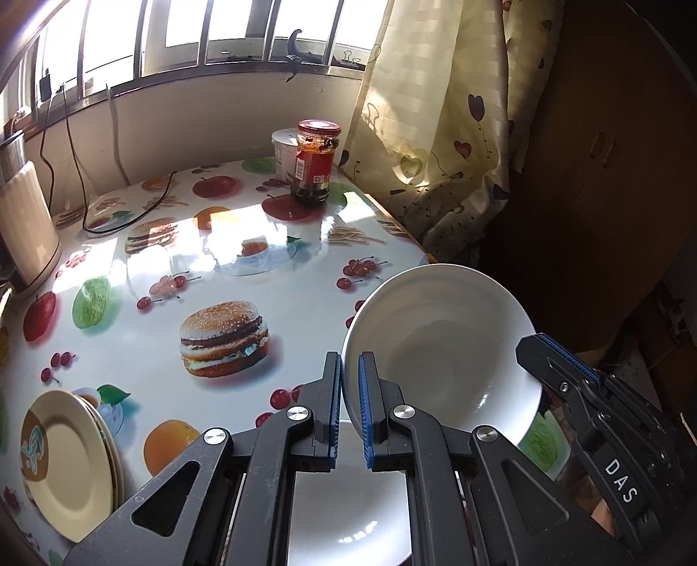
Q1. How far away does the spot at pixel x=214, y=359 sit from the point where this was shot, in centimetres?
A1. Close to 22.7 centimetres.

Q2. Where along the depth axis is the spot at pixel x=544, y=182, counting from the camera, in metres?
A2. 0.659 metres from the camera.

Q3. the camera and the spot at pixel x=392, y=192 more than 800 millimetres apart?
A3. no

